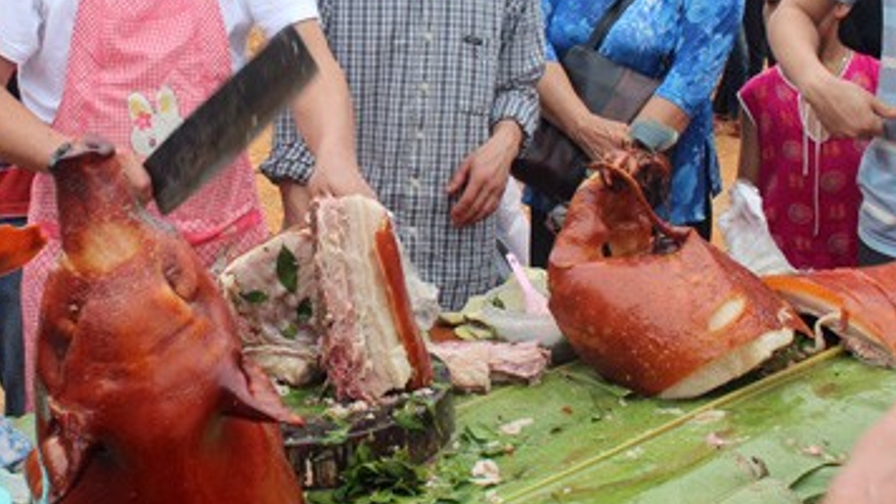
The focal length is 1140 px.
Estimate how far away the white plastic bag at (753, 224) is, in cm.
303.7
